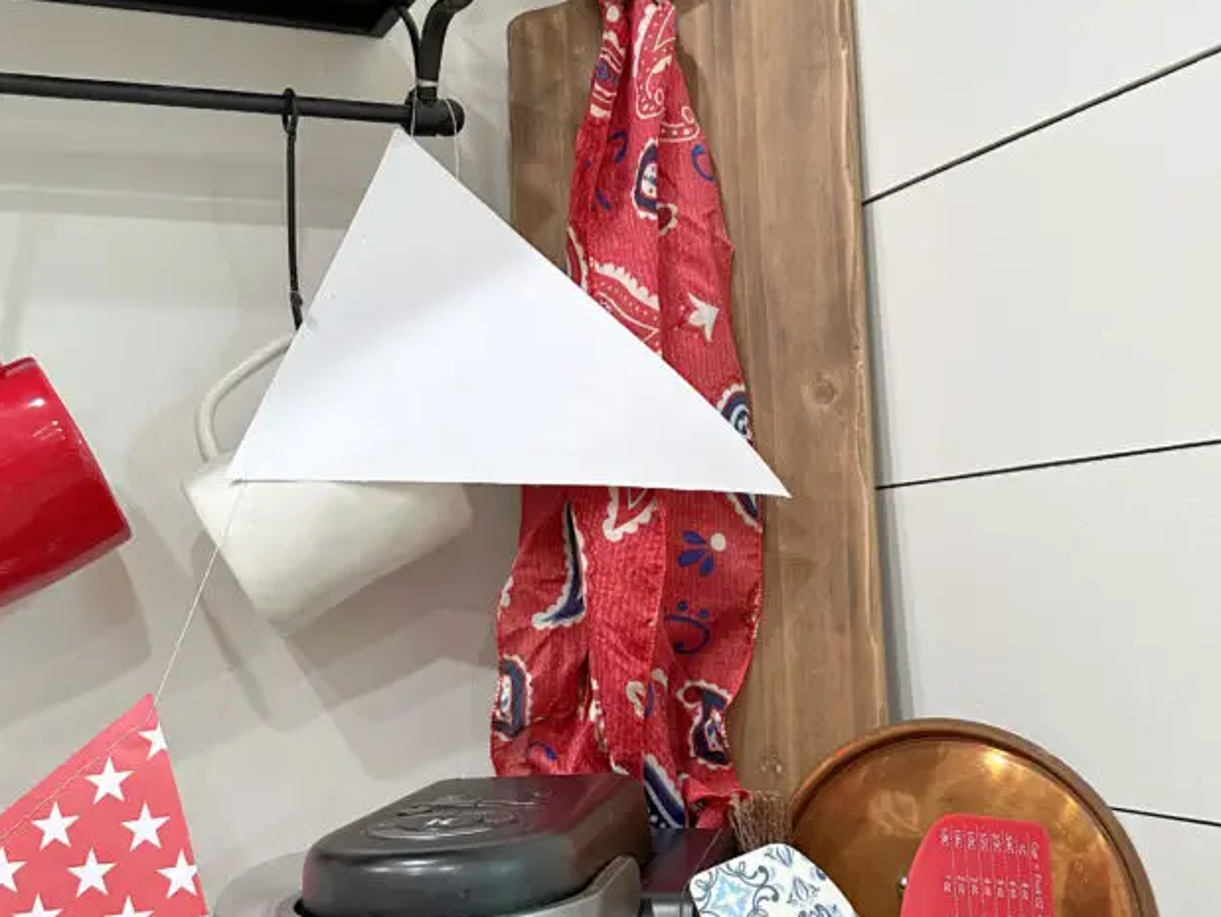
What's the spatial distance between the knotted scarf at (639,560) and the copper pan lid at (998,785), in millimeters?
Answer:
around 190mm
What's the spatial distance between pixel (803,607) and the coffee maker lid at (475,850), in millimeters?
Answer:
around 295mm
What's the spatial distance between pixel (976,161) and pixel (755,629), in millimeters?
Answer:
around 236mm
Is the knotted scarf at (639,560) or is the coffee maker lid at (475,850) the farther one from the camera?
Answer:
the knotted scarf
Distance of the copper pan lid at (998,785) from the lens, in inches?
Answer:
around 34.2in
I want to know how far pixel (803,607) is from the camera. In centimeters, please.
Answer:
around 97.4cm
